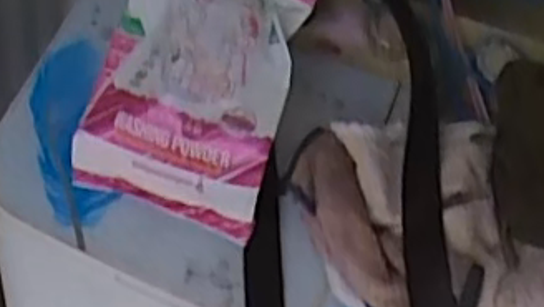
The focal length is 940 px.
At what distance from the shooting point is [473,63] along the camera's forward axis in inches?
35.10

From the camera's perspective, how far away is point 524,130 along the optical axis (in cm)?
80.0

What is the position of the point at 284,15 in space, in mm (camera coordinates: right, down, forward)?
(10, -116, 784)

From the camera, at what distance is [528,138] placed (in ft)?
2.62

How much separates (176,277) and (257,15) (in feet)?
0.74

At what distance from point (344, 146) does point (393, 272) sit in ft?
0.36

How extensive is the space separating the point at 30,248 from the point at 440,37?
1.397ft

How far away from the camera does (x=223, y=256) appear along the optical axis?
0.79 m

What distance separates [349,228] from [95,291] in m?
0.24

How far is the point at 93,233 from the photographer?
797 mm

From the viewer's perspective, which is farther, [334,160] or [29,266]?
[29,266]

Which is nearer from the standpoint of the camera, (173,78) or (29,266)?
(173,78)

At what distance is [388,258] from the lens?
2.399ft

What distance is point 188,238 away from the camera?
31.37 inches

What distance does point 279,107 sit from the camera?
745mm

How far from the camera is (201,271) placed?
2.571 ft

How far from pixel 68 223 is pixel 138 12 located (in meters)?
0.20

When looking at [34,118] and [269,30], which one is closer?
[269,30]

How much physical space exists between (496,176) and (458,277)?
0.345 ft

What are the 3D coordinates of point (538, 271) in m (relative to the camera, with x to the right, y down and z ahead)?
(0.202, 0.089, 0.743)

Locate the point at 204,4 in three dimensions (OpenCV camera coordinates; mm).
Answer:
(-56, -124, 772)
